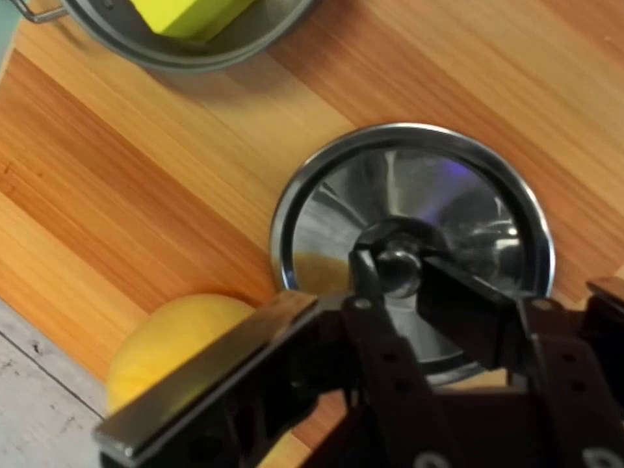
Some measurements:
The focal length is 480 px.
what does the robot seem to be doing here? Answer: it seems to be grabbing or placing a metal lid by its knob.
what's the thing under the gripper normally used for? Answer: it's normally used to cover a pot or pan.
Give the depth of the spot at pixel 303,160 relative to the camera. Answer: About 0.176 metres from the camera.
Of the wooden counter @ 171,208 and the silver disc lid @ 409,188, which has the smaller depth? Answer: That's the silver disc lid.
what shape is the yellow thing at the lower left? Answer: rounded, like a ball
